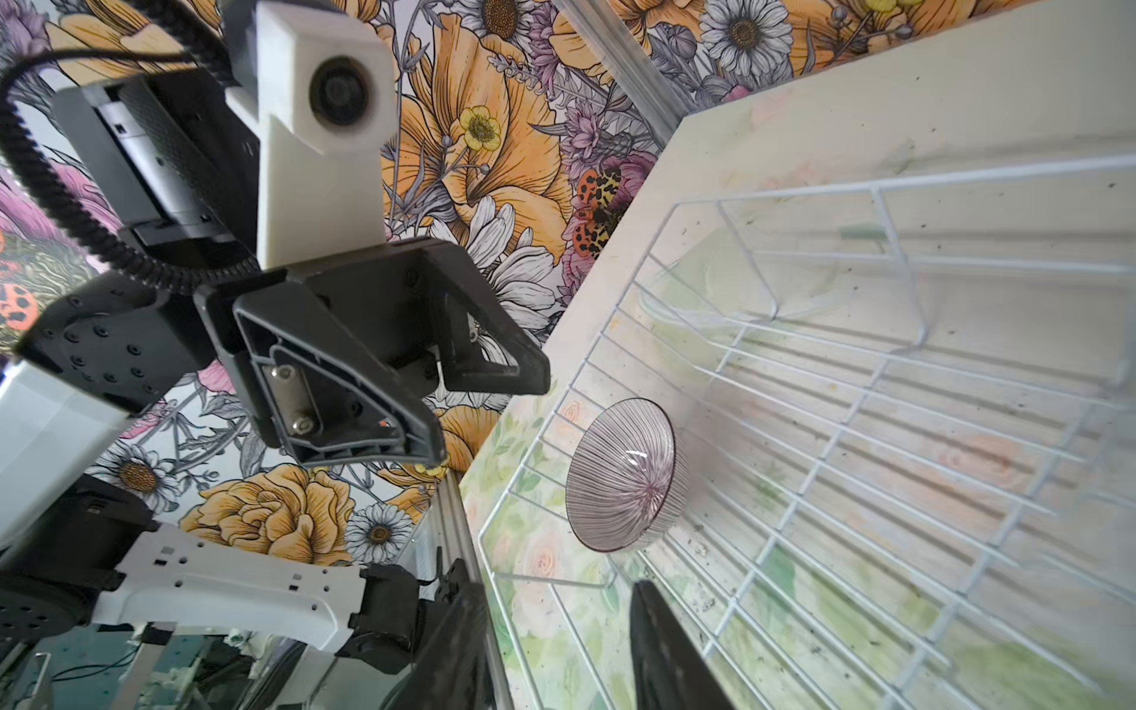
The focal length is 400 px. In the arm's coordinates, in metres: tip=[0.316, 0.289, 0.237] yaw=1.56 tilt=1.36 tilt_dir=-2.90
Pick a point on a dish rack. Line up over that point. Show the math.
Dish rack: pixel (877, 344)
Going straight down, the gripper lands at: (886, 700)
Gap right in the picture: about 0.090 m (as if seen from straight overhead; perspective puts the point's pixel left of the landing spot)
Gap up in the picture: about 0.178 m
Picture right, in the arm's axes = (cos(yaw), sin(yaw)) = (cos(1.56), sin(1.56)) = (0.011, 1.000)
Picture up, in the arm's axes = (-sin(yaw), cos(yaw)) = (-1.000, 0.011)
Move = gap right * picture right + gap up * picture up = 0.090 * (0.011, 1.000) + 0.178 * (-1.000, 0.011) = (-0.177, 0.092) m
Target = tip + move = (0.316, 0.289) + (-0.177, 0.092) = (0.139, 0.381) m
Distance to move = sqrt((-0.177)^2 + 0.092^2) = 0.199 m
Already lined up (within 0.02 m)? 0.199 >= 0.02, so no
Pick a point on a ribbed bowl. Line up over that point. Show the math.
Ribbed bowl: pixel (625, 499)
Going straight down, the gripper lands at: (886, 700)
Gap right in the picture: about -0.113 m
Gap up in the picture: about 0.135 m
Picture right, in the arm's axes = (cos(yaw), sin(yaw)) = (cos(1.56), sin(1.56)) = (0.011, 1.000)
Picture up, in the arm's axes = (-sin(yaw), cos(yaw)) = (-1.000, 0.011)
Move = gap right * picture right + gap up * picture up = -0.113 * (0.011, 1.000) + 0.135 * (-1.000, 0.011) = (-0.136, -0.112) m
Target = tip + move = (0.316, 0.289) + (-0.136, -0.112) = (0.180, 0.177) m
Distance to move = sqrt((-0.136)^2 + (-0.112)^2) = 0.176 m
Already lined up (within 0.02 m)? 0.176 >= 0.02, so no
